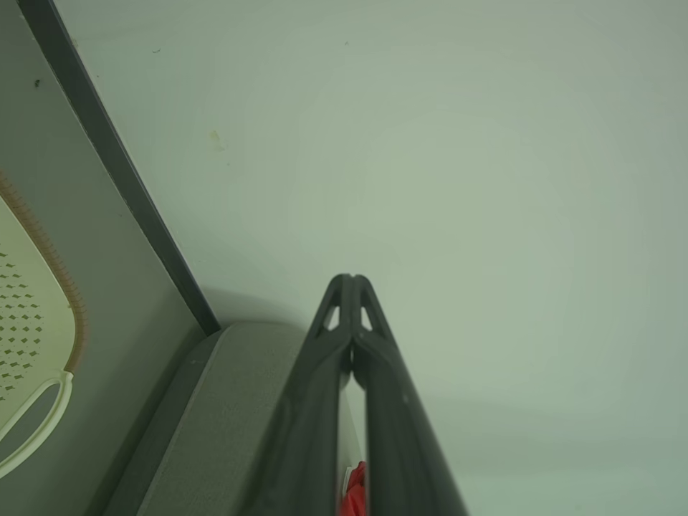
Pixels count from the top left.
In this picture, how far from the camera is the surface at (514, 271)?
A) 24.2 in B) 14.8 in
A
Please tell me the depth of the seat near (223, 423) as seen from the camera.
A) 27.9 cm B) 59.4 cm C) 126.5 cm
B
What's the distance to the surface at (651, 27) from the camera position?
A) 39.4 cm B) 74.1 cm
A
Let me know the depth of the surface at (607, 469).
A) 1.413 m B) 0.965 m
B
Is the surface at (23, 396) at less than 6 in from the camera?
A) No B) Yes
A
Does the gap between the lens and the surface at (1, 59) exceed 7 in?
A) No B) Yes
B
